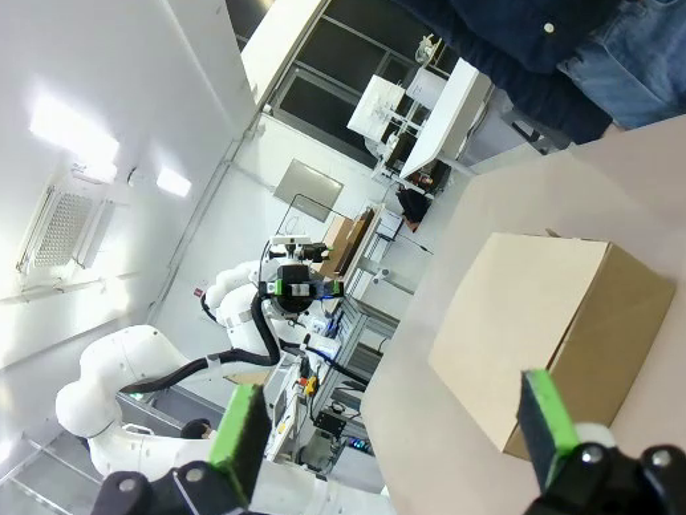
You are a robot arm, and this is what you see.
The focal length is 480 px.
Measured from the camera, pixel 362,36 sits behind pixel 475,343 by 5.65 m.
The range from the camera to pixel 203,25 is 3.21 m.
The depth of pixel 24,348 is 2.76 m.
